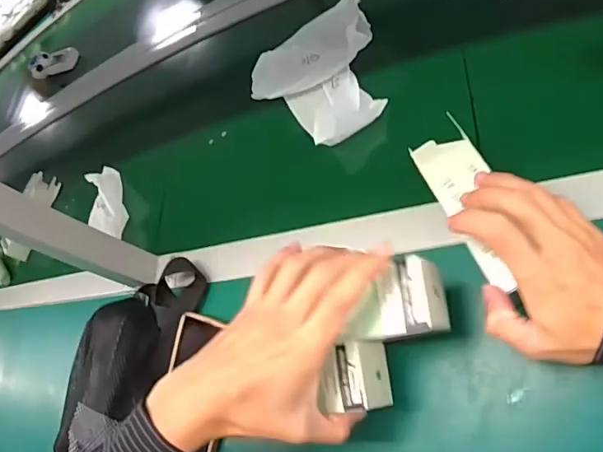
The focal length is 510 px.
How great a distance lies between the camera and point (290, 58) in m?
0.554

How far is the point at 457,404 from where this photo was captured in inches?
14.28

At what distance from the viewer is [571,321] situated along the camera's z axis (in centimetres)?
28.0

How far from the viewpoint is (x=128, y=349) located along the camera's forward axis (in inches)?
19.31

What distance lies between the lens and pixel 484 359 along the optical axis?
0.359 metres

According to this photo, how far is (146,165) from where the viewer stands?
696 mm

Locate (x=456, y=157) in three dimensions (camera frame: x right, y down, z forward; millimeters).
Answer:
(120, -54, 378)

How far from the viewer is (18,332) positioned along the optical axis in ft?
2.525

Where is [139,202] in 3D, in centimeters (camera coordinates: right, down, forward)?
(-23.3, -3.2, 69.9)

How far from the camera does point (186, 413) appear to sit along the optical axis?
0.312m

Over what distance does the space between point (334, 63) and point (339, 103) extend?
5.9 centimetres

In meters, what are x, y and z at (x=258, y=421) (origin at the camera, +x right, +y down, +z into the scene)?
(-0.030, 0.125, 0.308)

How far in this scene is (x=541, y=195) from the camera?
30.5cm
